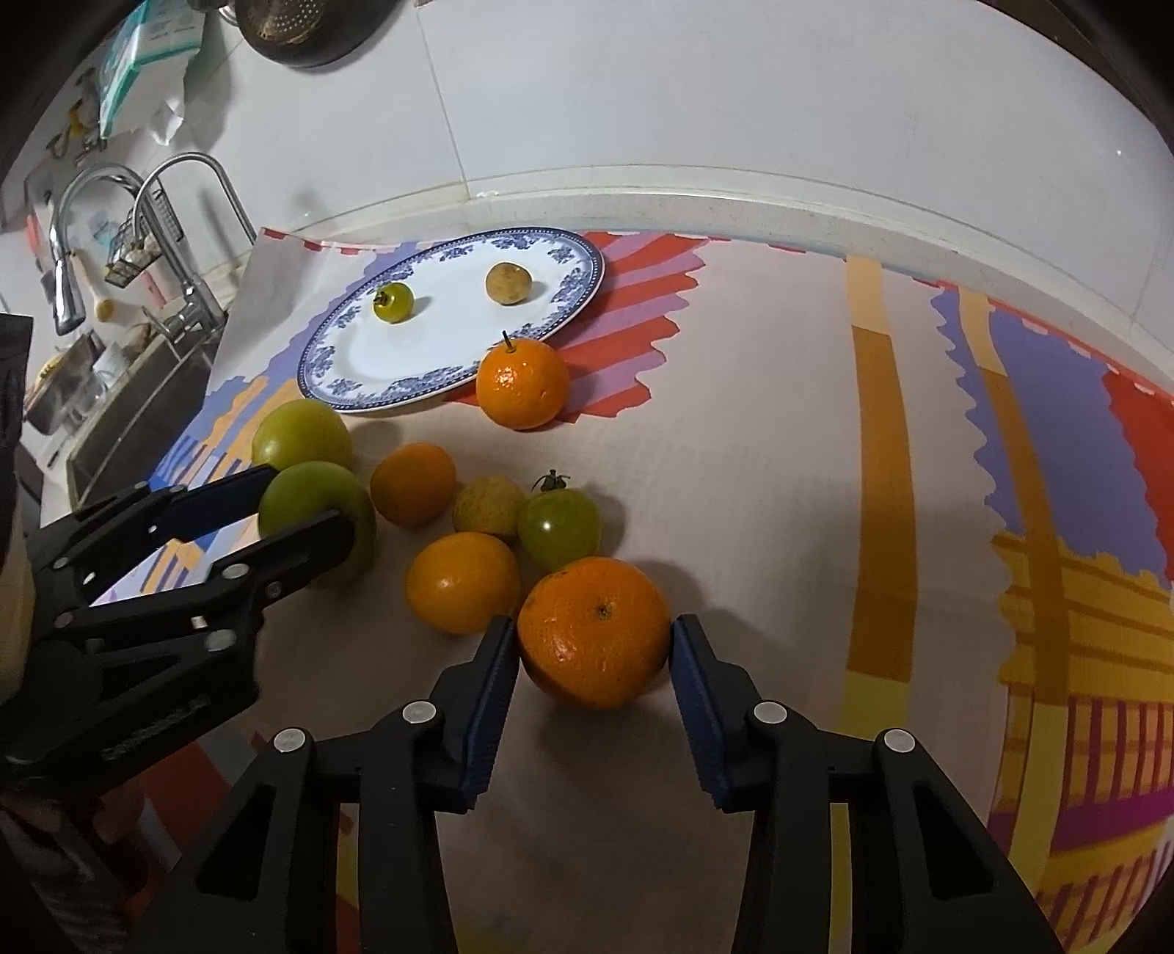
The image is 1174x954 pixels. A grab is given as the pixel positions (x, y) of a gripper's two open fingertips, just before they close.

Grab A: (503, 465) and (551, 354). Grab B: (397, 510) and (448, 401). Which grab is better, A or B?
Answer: A

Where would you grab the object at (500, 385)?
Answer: [[468, 398], [598, 401]]

